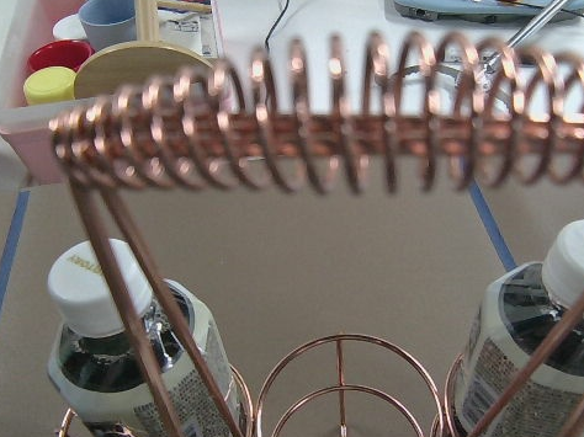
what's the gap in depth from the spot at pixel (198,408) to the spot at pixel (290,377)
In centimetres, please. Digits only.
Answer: 17.2
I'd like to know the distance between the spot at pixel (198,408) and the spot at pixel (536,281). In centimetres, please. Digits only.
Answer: 13.9
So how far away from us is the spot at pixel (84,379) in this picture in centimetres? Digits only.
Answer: 20.6
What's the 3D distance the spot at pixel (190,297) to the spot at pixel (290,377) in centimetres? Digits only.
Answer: 18.6
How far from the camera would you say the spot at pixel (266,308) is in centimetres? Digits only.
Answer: 43.5
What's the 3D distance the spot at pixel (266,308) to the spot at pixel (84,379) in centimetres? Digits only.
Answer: 23.6
